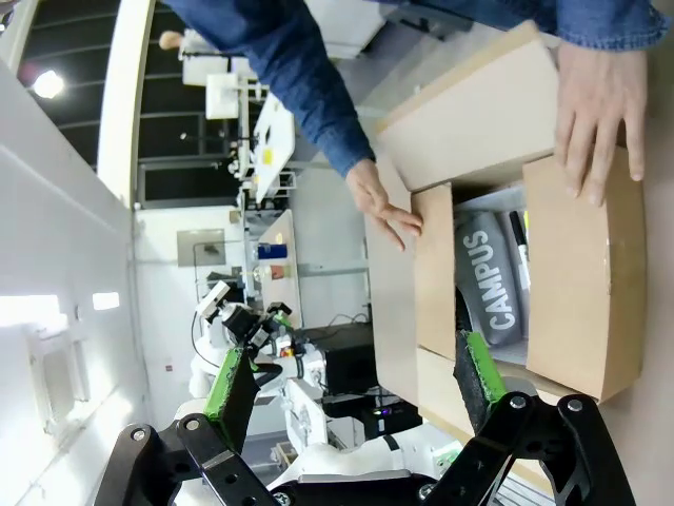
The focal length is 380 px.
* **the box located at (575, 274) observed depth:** 299 mm
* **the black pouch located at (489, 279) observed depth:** 537 mm
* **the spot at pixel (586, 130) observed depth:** 251 mm
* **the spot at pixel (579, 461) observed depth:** 75 mm
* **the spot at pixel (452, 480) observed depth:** 73 mm
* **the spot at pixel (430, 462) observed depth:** 812 mm
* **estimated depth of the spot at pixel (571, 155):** 273 mm
